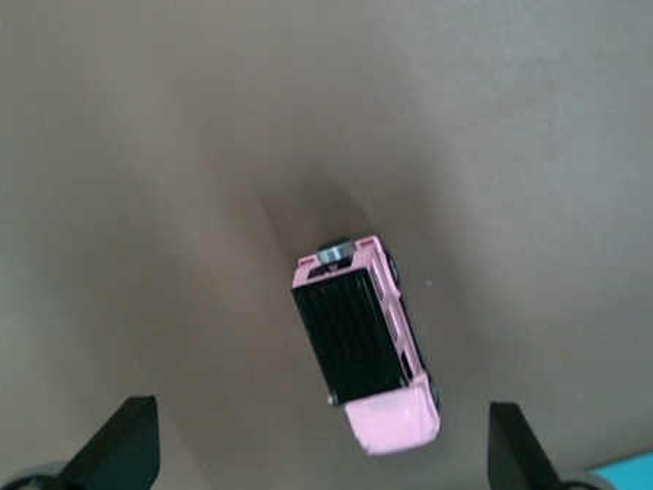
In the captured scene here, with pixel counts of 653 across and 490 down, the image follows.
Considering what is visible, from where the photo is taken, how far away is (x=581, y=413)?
0.334 meters

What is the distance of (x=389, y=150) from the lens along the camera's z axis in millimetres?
319

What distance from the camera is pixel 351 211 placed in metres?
0.332

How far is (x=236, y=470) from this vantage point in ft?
1.275

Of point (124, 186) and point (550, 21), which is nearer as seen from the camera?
point (550, 21)

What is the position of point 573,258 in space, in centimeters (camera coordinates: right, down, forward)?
(14.1, 0.7, 31.3)

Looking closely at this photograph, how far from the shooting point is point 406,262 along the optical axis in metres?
0.333

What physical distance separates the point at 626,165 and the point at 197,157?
0.246 m

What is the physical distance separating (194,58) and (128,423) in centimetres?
24.4

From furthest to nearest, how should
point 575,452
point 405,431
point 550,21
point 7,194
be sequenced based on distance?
point 7,194, point 575,452, point 405,431, point 550,21

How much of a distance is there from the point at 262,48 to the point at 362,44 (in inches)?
2.28

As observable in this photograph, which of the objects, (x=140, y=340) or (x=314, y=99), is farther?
(x=140, y=340)

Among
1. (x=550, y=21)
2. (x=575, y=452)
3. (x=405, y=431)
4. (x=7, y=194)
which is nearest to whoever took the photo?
(x=550, y=21)

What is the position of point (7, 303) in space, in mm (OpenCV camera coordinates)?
(-212, 38, 391)

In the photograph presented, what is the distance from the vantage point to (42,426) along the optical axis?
0.410 m

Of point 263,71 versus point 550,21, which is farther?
point 263,71

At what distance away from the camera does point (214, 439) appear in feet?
1.266

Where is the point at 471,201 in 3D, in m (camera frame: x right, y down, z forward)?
(0.083, -0.025, 0.316)

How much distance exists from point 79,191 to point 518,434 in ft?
1.037

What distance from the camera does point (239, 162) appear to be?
337 mm

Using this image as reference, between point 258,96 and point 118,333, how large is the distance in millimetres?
181

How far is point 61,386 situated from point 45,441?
0.046 metres

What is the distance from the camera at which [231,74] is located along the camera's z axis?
32.5 cm
